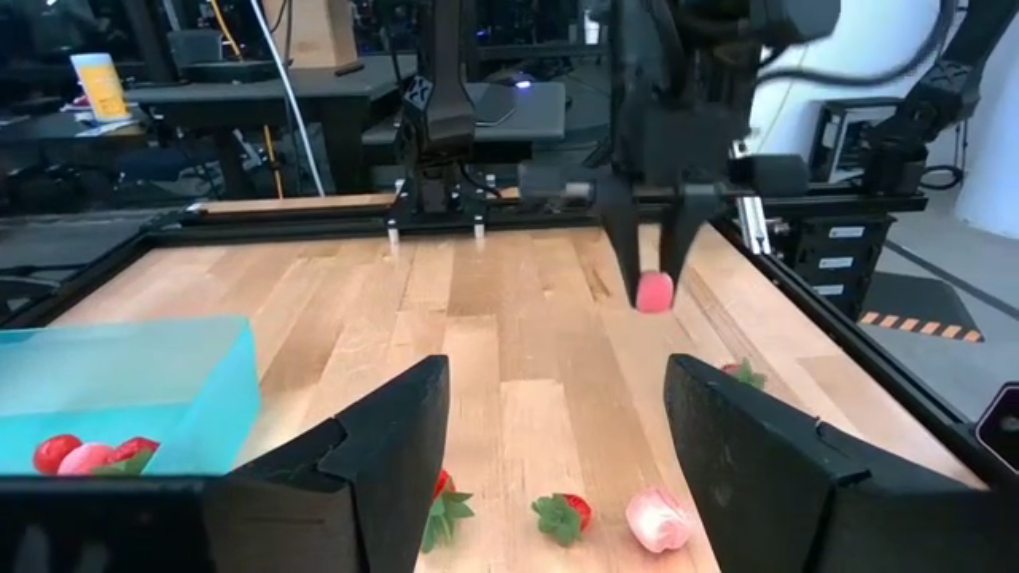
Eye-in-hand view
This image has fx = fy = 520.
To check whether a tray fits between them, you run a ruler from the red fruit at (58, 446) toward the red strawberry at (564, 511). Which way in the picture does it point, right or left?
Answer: right
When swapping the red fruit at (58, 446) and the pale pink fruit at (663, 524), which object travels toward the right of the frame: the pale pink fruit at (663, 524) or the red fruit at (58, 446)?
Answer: the red fruit
